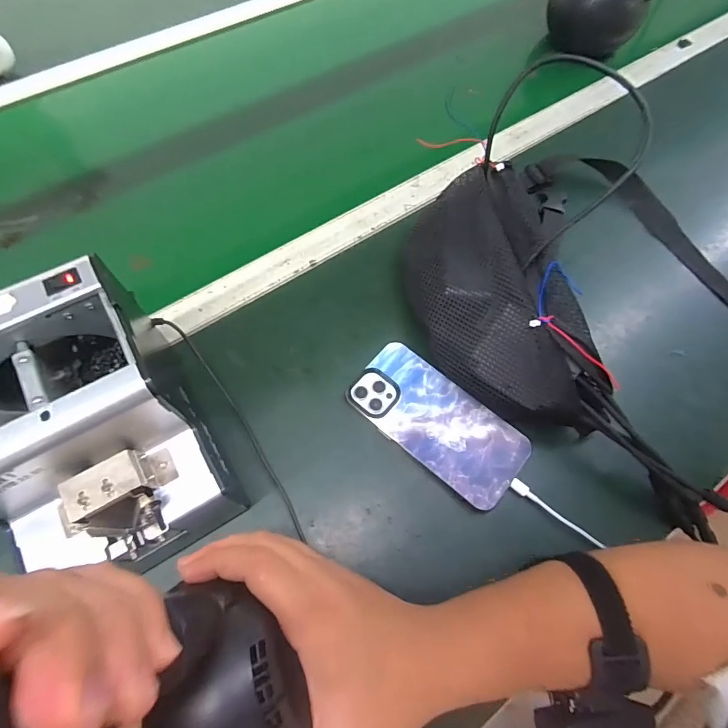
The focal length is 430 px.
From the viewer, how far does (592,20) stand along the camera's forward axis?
1.917 ft

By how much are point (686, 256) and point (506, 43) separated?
1.385 ft

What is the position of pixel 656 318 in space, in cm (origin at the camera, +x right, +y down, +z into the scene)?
(31.5, -4.9, 45.8)

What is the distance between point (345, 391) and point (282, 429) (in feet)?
0.216

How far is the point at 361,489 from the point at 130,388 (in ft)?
0.658

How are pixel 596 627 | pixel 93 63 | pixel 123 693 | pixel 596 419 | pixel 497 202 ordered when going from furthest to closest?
1. pixel 93 63
2. pixel 497 202
3. pixel 596 419
4. pixel 596 627
5. pixel 123 693

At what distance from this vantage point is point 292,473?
1.192ft

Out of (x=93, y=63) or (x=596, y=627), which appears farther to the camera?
(x=93, y=63)

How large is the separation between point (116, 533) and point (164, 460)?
0.164ft

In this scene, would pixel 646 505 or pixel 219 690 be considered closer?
pixel 219 690

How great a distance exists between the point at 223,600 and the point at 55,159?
32.69 inches

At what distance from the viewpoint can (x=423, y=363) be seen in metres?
0.404

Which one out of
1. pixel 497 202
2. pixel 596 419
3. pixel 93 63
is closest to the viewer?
pixel 596 419

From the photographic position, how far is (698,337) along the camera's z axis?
441 millimetres

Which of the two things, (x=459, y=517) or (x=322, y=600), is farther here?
(x=459, y=517)

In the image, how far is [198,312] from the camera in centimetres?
42.6

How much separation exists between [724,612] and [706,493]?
0.113 meters

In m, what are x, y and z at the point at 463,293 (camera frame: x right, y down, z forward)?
(0.089, -0.063, 0.381)

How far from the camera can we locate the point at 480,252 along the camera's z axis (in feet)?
1.291

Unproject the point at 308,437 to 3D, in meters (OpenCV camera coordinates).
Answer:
(-0.049, 0.065, 0.375)

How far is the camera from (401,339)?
0.414 metres

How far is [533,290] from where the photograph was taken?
355mm

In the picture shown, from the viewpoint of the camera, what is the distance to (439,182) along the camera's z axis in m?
0.509
